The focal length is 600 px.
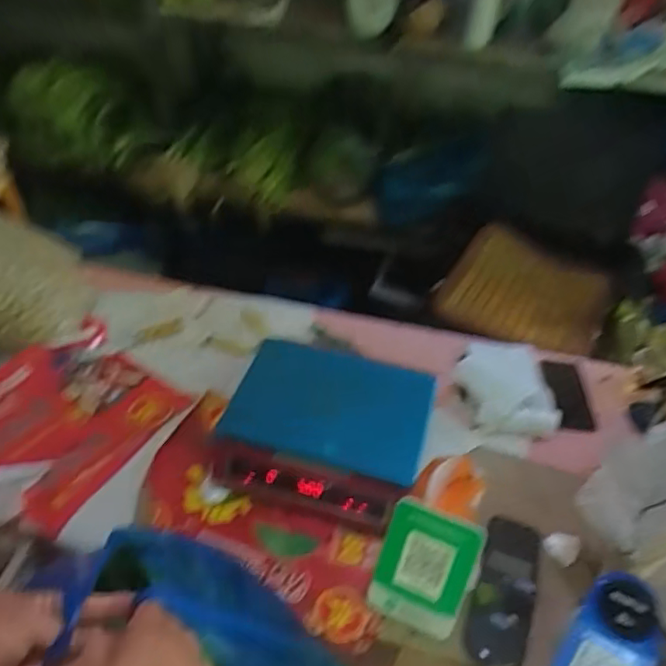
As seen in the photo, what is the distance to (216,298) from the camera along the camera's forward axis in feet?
3.887

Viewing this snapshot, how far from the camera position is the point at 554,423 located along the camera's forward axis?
1030mm

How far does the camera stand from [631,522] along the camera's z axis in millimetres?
730

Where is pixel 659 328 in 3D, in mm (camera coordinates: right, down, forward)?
(868, -11, 1597)

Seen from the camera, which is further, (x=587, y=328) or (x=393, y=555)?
(x=587, y=328)

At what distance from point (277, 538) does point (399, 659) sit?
0.222 metres

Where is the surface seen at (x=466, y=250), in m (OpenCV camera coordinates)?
(0.414, -0.257, 1.870)

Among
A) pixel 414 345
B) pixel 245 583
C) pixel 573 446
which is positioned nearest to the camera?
pixel 245 583

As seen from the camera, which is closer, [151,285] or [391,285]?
[151,285]

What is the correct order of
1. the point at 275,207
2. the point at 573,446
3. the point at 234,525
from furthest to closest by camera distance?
1. the point at 275,207
2. the point at 573,446
3. the point at 234,525

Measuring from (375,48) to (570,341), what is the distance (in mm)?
898

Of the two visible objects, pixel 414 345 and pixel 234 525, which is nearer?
pixel 234 525

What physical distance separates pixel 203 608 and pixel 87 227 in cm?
167.5

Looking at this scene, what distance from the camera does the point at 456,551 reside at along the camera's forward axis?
0.742 m

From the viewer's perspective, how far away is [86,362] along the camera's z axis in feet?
3.520

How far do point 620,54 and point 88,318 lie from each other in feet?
4.988

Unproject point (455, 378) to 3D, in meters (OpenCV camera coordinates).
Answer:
(0.218, 0.081, 1.070)

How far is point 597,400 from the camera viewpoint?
3.637 feet

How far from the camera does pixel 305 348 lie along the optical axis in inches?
40.77

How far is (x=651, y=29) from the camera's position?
1.748 meters

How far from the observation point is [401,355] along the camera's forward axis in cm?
117.9

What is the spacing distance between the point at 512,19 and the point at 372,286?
954 mm

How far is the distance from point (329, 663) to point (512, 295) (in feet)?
4.053
